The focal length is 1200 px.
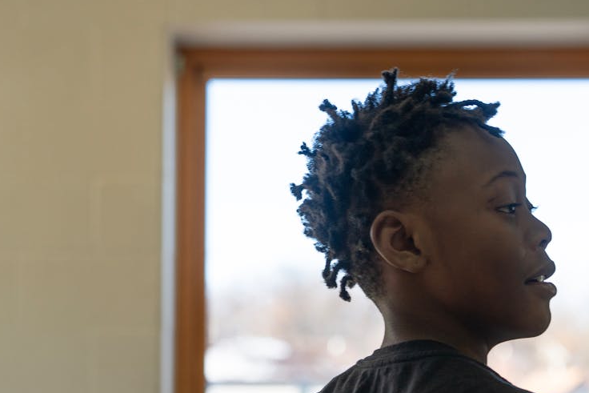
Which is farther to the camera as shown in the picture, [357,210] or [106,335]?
[106,335]

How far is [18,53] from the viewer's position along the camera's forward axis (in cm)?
290

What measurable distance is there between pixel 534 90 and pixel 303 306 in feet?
2.64

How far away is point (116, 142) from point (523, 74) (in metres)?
1.04

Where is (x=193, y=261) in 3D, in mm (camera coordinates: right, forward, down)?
(-256, 3035, 164)

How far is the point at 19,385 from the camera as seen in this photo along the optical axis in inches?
110

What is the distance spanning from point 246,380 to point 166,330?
0.86ft

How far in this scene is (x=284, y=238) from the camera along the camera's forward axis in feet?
9.97

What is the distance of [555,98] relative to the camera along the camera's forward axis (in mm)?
3049

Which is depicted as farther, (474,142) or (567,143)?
(567,143)

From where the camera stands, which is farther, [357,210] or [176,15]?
[176,15]

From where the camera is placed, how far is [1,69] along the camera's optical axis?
289 centimetres

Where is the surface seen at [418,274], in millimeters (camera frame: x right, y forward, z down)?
(98, 950, 62)

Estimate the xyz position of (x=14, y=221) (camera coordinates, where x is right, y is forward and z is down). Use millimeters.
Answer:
(-662, 2842, 59)

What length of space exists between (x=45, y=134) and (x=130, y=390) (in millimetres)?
640

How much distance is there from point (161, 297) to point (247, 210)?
0.36m

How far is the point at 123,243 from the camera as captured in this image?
2830 millimetres

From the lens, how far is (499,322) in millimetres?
926

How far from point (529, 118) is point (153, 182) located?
96 centimetres

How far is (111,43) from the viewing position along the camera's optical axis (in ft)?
9.49

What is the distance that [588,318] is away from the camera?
2.99 metres
